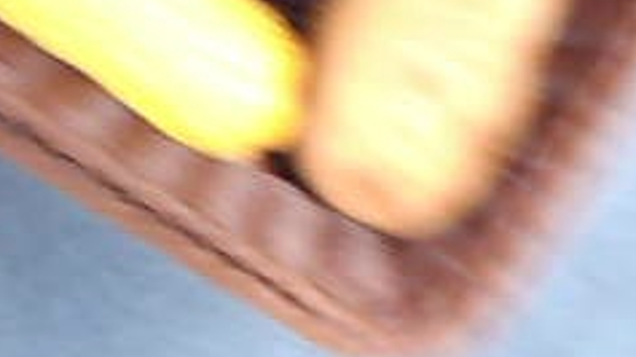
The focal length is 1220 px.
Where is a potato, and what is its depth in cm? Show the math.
Location: (441, 17)
Edges: (317, 29), (540, 96)
Span in the image = √((540 − 317)² + (96 − 29)²) = 233 px
True span ≈ 6.4 cm
Distance = focal length × true span ÷ span in the image = 1220 × 6.4 ÷ 233 = 33.5 cm
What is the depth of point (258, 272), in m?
0.299
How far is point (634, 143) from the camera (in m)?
0.478
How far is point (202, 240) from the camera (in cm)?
30.1
